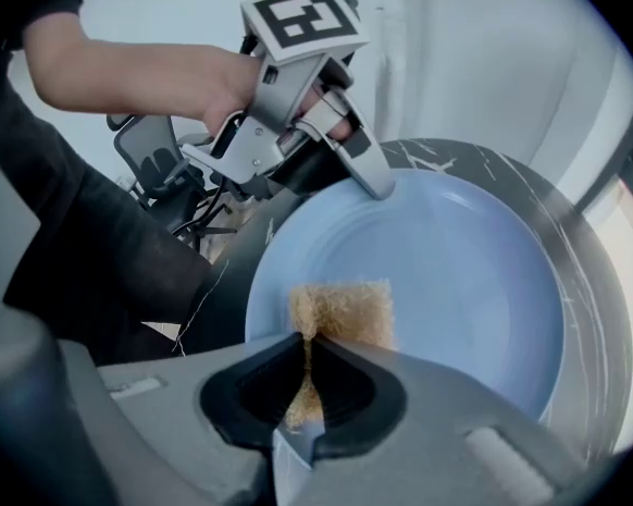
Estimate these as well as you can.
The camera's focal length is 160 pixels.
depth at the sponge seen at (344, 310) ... 11.1 cm
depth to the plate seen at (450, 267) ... 11.7 cm
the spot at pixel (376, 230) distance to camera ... 14.6 cm
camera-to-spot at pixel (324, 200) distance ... 13.8 cm
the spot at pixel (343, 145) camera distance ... 10.5 cm
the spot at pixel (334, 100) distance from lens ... 8.6 cm
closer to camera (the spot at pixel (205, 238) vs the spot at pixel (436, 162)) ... the spot at pixel (436, 162)
